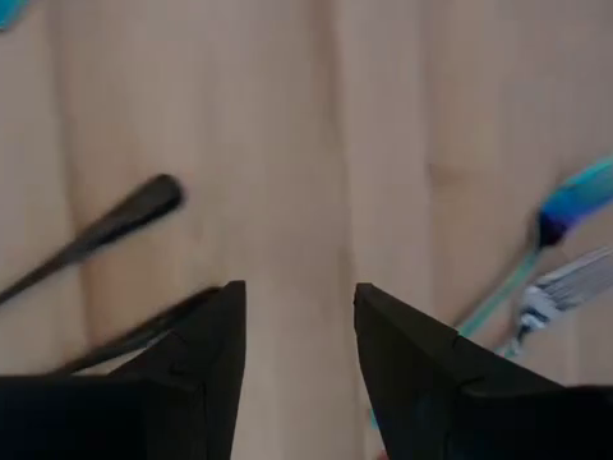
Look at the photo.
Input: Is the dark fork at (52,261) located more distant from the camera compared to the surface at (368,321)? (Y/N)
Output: Y.
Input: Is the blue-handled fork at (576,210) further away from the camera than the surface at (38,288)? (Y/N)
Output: Y.
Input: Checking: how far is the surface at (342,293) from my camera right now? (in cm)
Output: 22.7 centimeters.
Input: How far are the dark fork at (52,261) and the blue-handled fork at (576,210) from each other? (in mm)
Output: 295 millimeters.
